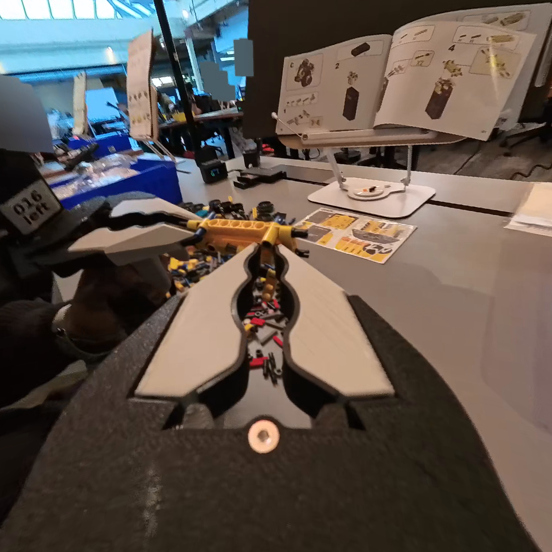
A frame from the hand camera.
Q: Let me know the depth of pixel 504,203.
A: Approximately 457 mm.
Q: Estimate, in the real 3D scene, the distance from pixel 303,416 to pixel 27,368.
A: Approximately 311 mm.
Q: In terms of distance from the camera, does pixel 303,416 exceed pixel 511,138?
A: No.
Q: Work out how far pixel 464,351 is from the camera's viewpoint.
A: Approximately 246 mm.
Q: If I drew a straight line from pixel 504,203 to pixel 511,138, how long would it be?
A: Approximately 3780 mm.
Q: Is pixel 4,329 less than 140 mm from the camera?
A: No.
